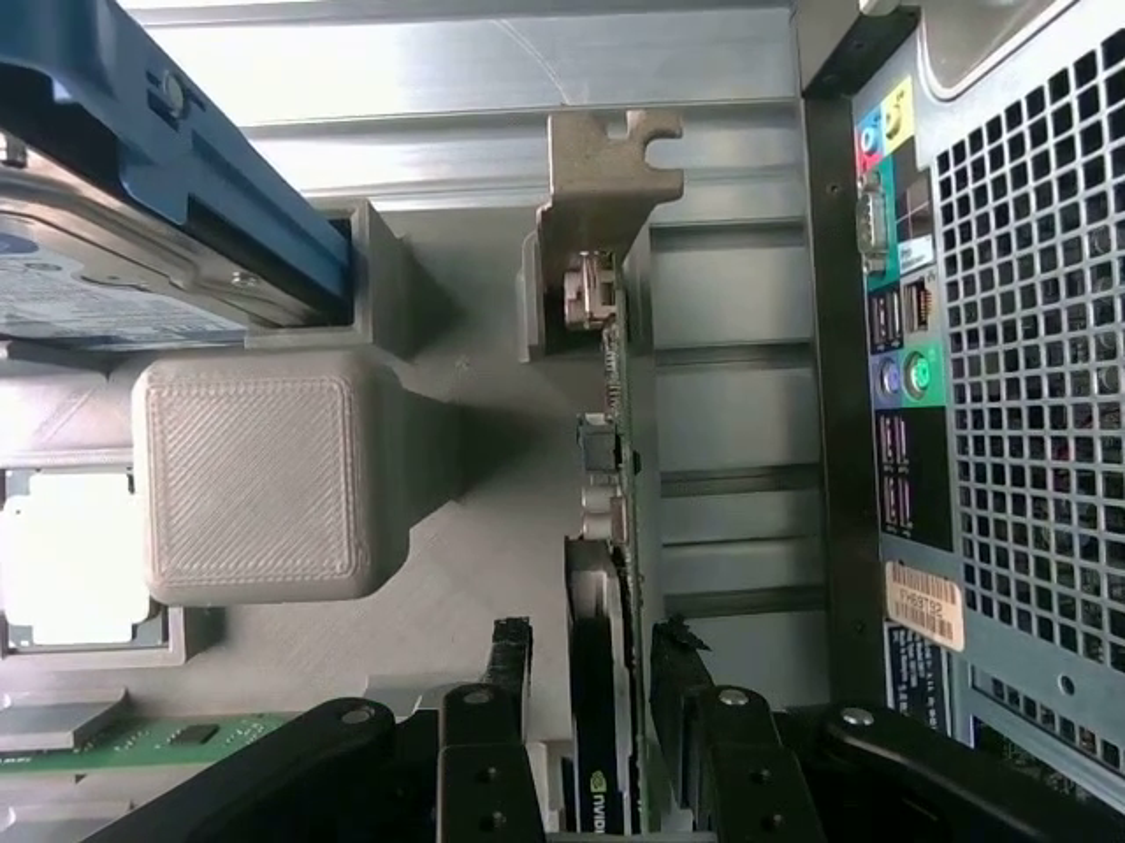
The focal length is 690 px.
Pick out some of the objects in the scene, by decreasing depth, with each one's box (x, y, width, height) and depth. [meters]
1. green circuit board: [0, 715, 288, 63]; 0.198 m
2. computer case: [795, 0, 330, 810]; 0.156 m
3. blue hard drive caddy: [0, 0, 352, 325]; 0.076 m

